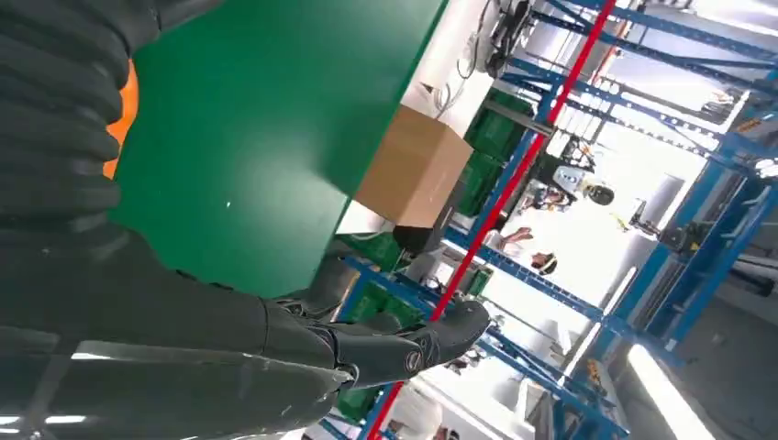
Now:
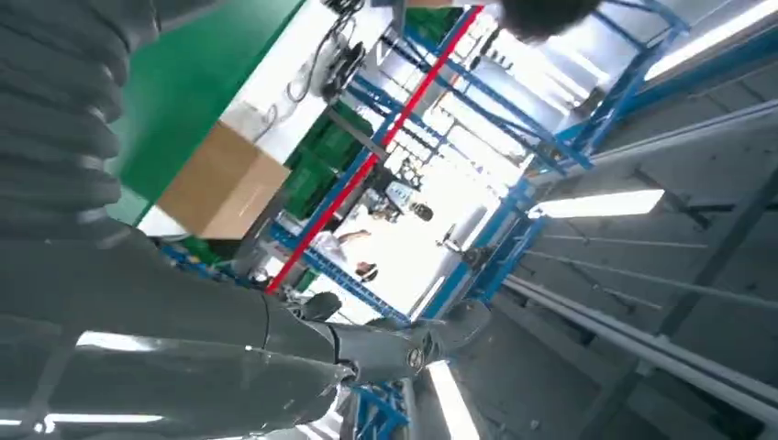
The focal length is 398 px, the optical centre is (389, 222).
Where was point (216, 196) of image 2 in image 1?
[408, 181]
